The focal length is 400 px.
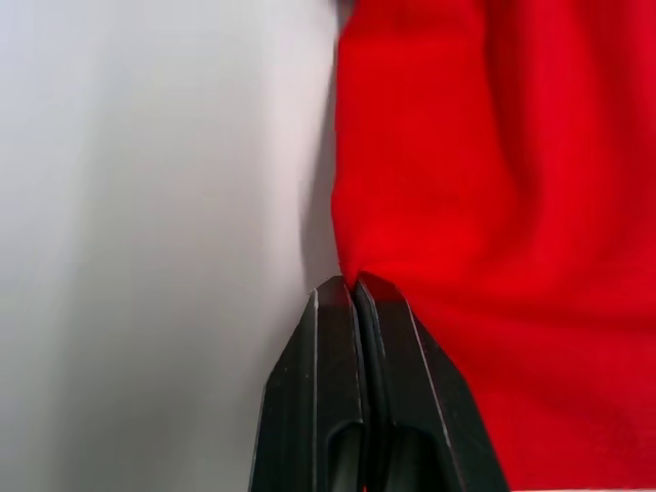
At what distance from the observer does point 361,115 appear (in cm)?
11.9

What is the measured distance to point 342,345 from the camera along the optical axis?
6.6 cm

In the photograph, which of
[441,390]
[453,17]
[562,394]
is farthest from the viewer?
[453,17]

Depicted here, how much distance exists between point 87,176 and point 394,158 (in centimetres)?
8.9

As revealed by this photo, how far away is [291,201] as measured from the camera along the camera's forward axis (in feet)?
0.39

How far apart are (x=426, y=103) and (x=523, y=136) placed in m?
0.03

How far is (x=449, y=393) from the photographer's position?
0.06 meters

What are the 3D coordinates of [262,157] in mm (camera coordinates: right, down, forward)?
(-20, -26, 124)

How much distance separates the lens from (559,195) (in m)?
0.12

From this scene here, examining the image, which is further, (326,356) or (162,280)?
(162,280)

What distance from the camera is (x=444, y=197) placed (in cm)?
11.3

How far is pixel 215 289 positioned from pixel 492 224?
7.8 centimetres

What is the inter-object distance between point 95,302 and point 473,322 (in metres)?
0.10

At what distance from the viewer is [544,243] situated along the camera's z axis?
0.359 ft

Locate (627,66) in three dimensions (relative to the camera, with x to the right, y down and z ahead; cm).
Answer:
(9.6, -5.6, 12.9)

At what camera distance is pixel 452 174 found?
11.6 centimetres

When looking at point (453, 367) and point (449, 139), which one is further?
point (449, 139)

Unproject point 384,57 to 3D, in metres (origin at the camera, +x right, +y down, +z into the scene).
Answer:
(0.017, -0.057, 0.125)

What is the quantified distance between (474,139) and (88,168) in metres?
0.12

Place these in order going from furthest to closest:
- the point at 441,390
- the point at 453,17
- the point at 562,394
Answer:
1. the point at 453,17
2. the point at 562,394
3. the point at 441,390

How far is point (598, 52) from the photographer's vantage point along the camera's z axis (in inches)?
5.19
